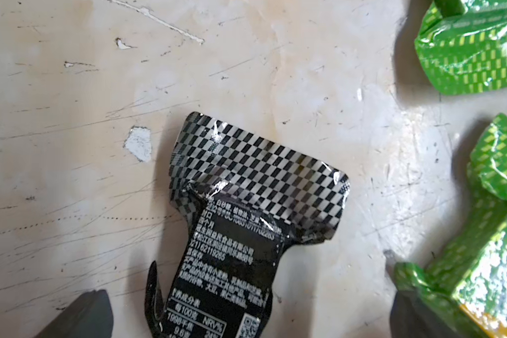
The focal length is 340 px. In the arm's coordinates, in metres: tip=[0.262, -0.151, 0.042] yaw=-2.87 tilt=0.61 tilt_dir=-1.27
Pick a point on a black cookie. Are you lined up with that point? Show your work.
Black cookie: pixel (226, 265)
Spot straight below the gripper: (244, 289)
Gap right in the image ≈ -0.006 m
Gap up in the image ≈ 0.008 m
Image right, in the arm's axes = (cos(yaw), sin(yaw)) = (cos(-2.87), sin(-2.87)) = (-0.963, -0.268)
Image up, in the arm's axes = (-sin(yaw), cos(yaw)) = (0.268, -0.963)
Move = gap right * image right + gap up * image up = -0.006 * (-0.963, -0.268) + 0.008 * (0.268, -0.963) = (0.008, -0.006) m
Target = tip + move = (0.262, -0.151) + (0.008, -0.006) = (0.270, -0.157) m
Length of the move = sqrt(0.008^2 + (-0.006)^2) = 0.010 m
Lined up (within 0.02 m)? 0.010 < 0.02, so yes
